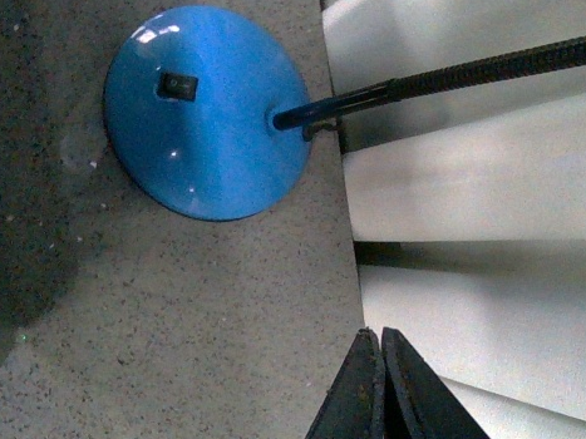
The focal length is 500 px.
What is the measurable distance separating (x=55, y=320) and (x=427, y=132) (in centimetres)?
25.9

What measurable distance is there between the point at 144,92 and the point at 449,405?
0.270 metres

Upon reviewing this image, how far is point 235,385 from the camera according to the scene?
340 millimetres

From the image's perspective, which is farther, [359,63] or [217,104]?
[359,63]

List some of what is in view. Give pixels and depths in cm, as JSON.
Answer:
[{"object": "black ridged stem", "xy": [523, 58], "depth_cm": 18.1}, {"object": "small black square switch", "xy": [180, 85], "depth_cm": 29.2}]

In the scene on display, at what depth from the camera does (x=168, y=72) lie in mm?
302

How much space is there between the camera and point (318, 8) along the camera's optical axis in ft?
1.281

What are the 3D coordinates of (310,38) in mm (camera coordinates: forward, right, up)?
(385, 14, 139)

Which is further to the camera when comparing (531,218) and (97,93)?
(97,93)

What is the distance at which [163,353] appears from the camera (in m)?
0.315

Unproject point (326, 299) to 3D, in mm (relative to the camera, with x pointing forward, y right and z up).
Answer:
(382, 26, -61)

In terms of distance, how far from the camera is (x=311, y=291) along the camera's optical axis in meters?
0.376

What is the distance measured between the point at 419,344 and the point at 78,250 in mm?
226

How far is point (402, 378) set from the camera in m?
0.081

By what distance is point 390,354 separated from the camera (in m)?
0.088

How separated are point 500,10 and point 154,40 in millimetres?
202

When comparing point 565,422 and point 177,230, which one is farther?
point 177,230

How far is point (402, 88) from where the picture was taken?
232 millimetres
